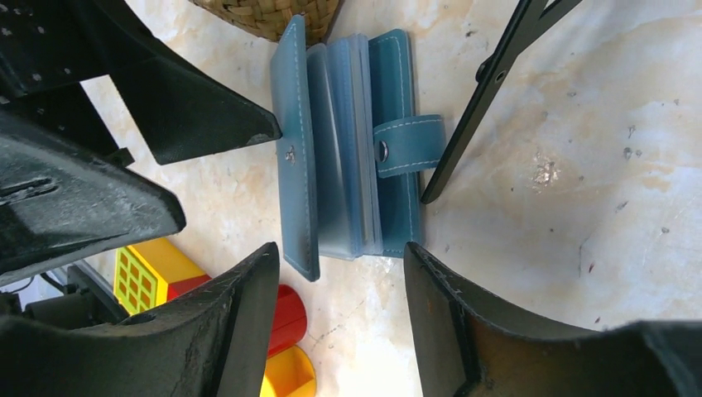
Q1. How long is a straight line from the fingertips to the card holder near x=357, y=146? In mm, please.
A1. Distance from the fingertips to the card holder near x=357, y=146: 45 mm.

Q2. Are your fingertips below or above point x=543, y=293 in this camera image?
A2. The fingertips appear above point x=543, y=293 in the camera image.

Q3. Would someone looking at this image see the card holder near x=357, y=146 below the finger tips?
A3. No.

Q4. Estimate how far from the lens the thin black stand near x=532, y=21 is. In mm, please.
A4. The thin black stand near x=532, y=21 appears at a camera distance of 92 mm.

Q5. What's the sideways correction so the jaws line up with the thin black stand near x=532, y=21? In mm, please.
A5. The off-center distance of the thin black stand near x=532, y=21 from the gripper centerline is 51 mm to the right.

